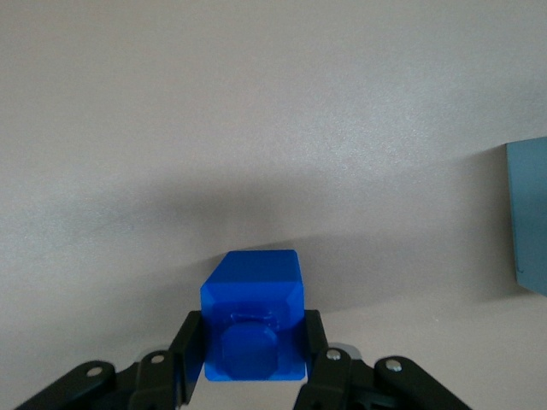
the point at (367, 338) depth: 21.3 cm
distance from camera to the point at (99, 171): 20.9 cm
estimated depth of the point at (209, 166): 20.7 cm
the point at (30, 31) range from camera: 20.4 cm
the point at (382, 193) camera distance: 20.5 cm
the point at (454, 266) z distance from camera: 20.7 cm
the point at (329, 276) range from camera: 21.0 cm
